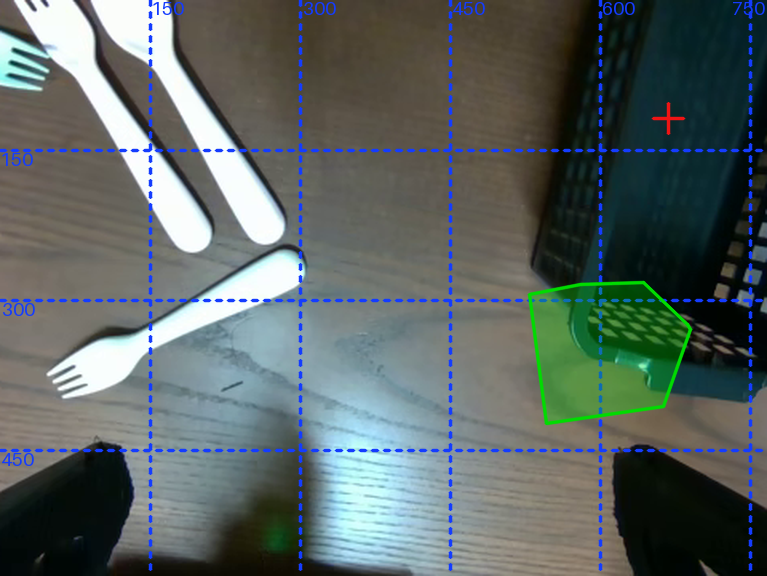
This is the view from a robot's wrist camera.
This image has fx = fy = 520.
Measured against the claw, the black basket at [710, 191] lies right.
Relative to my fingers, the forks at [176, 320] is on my left.
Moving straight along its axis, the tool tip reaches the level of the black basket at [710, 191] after 9 in.
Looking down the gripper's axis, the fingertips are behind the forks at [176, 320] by 7 in.
